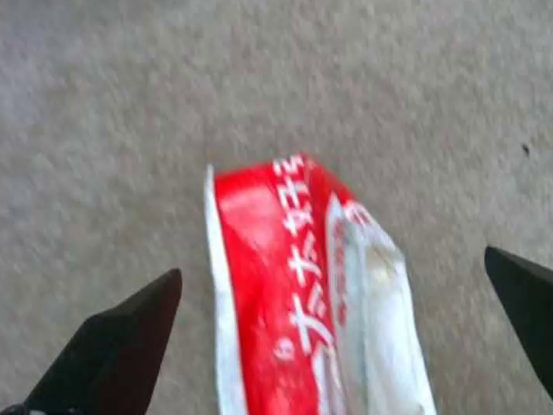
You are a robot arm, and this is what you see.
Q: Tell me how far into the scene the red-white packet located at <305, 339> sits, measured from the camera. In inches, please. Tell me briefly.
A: 6.7 inches from the camera.
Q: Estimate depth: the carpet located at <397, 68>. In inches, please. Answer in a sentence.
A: I'd estimate 9.7 inches.
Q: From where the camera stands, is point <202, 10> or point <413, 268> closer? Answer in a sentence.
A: Pretty sure it's point <413, 268>.
